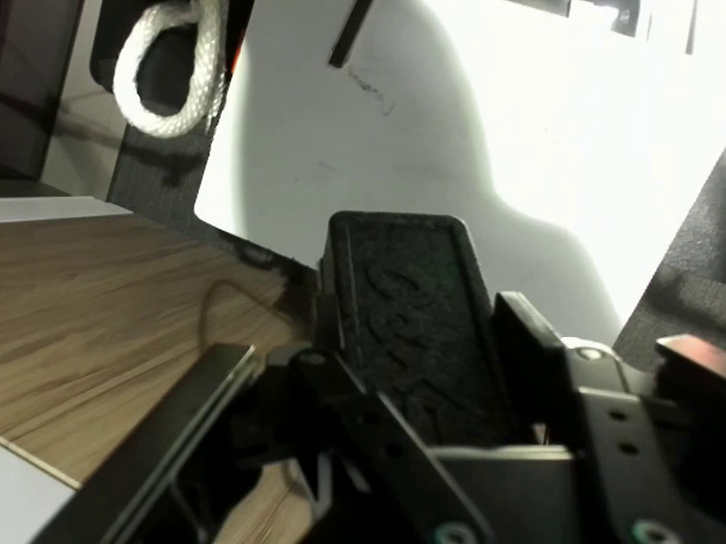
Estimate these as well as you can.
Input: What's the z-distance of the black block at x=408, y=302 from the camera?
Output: 165 millimetres.
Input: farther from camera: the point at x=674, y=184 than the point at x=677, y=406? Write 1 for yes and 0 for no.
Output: 1
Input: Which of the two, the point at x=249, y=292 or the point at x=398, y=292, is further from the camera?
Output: The point at x=249, y=292.
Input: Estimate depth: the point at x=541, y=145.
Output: 351 millimetres.
